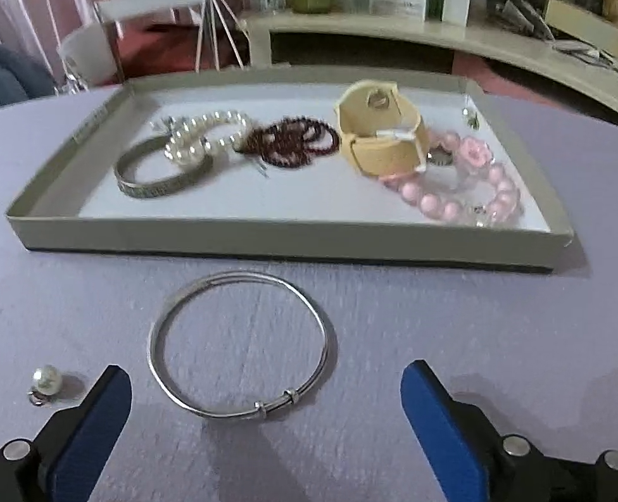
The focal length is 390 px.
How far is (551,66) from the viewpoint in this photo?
0.503m

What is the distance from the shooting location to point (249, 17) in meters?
0.586

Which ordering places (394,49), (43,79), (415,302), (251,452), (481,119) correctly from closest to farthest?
(251,452)
(415,302)
(481,119)
(394,49)
(43,79)

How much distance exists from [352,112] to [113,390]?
0.219 metres

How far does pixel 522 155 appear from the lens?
0.700ft

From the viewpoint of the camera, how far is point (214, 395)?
0.444 ft

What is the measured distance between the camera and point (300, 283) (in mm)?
173

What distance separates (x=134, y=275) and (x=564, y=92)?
703 millimetres

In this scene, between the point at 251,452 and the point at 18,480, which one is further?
the point at 251,452

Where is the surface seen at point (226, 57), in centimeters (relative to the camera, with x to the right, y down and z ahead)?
(-13.7, -34.2, 61.6)

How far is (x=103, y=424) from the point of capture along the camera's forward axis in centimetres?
8.4

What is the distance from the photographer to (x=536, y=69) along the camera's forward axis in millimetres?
512

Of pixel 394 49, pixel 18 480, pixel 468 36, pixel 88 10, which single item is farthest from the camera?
pixel 88 10

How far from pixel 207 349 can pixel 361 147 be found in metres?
0.131

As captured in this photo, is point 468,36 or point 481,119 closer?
point 481,119

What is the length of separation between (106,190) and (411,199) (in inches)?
7.39

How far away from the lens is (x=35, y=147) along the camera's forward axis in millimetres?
286

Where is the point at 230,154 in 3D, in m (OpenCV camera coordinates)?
(-0.050, -0.064, 0.248)

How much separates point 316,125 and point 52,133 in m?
0.252

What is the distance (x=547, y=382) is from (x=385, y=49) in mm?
702

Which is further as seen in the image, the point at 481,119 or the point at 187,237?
the point at 481,119

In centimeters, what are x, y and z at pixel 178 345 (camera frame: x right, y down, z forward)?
(-5.3, 3.9, 15.0)

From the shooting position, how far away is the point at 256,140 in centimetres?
25.1
